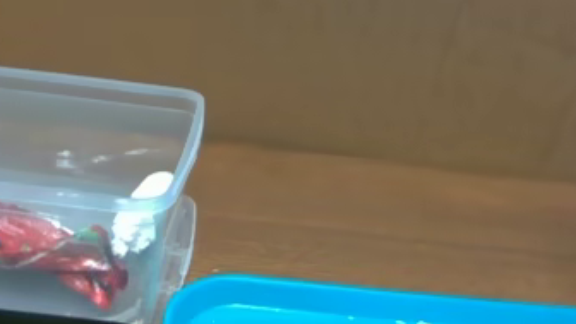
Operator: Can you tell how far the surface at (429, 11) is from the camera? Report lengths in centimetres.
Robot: Around 58.1 cm.
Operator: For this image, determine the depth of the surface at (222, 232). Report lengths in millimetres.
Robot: That's 450 mm.
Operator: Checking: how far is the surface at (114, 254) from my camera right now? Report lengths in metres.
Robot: Somewhere near 0.291 m.
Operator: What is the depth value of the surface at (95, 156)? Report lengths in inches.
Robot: I'd say 17.5 in.
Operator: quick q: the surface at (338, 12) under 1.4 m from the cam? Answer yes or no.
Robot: yes
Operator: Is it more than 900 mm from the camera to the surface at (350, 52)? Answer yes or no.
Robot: no
